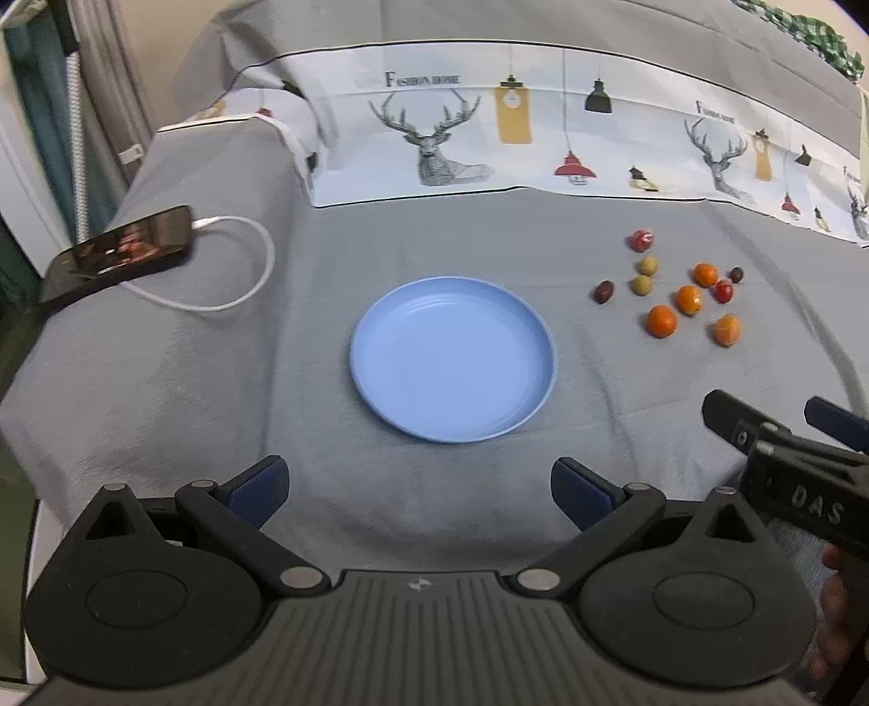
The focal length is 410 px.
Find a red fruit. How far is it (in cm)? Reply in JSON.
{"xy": [722, 292], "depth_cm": 45.3}
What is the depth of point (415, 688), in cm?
3.8
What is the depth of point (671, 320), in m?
0.413
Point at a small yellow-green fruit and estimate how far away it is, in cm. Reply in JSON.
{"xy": [641, 285], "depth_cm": 46.2}
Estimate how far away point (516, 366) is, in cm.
40.1
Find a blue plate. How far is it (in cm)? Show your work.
Pixel: (451, 359)
Edge pixels: (350, 359), (556, 359)
Size in the image = 556 - 350 = 206 px
Physical size ≈ 20.3 cm
Depth = focal length * physical size / size in the image = 410 * 20.3 / 206 = 40.4 cm
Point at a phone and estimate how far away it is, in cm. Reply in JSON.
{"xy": [155, 244], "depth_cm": 28.0}
